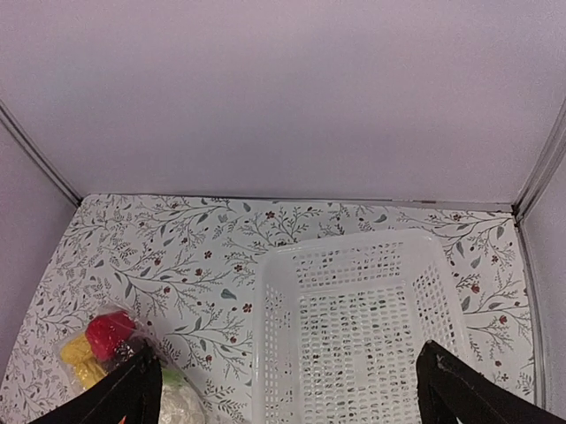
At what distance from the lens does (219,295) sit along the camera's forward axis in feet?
1.693

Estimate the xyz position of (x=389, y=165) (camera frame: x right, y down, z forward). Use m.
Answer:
(0.187, -0.080, 0.512)

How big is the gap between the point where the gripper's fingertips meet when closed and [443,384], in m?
0.052

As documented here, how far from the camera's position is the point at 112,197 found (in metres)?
0.747

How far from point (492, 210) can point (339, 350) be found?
41.0 centimetres

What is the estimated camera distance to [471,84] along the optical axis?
35.0 centimetres

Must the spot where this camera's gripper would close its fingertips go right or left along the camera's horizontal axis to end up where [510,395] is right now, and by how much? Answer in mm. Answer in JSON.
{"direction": "right", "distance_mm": 56}

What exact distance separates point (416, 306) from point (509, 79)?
375 mm

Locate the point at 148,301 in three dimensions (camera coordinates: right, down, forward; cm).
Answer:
(-26.8, 17.9, 53.4)

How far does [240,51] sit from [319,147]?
0.209 m

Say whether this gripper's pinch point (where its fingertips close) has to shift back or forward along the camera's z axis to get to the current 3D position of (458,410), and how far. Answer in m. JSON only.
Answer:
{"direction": "back", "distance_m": 0.029}

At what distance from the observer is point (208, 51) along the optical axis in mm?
391

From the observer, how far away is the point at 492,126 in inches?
15.51

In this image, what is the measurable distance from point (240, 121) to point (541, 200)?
58.2 centimetres

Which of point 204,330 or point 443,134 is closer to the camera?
point 443,134

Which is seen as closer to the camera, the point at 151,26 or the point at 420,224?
the point at 151,26

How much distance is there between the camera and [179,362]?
0.451m

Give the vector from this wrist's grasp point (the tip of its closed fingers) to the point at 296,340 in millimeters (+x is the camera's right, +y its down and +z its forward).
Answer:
(18, 152, 350)

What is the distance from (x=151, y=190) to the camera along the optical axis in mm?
707

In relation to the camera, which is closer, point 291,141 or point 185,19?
point 185,19

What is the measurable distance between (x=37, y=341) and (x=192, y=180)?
0.566 metres

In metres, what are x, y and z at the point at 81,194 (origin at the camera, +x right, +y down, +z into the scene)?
(-0.632, -0.049, 0.795)

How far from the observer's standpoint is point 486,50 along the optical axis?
0.992ft

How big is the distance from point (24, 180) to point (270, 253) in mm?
745

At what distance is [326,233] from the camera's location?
1.808 ft
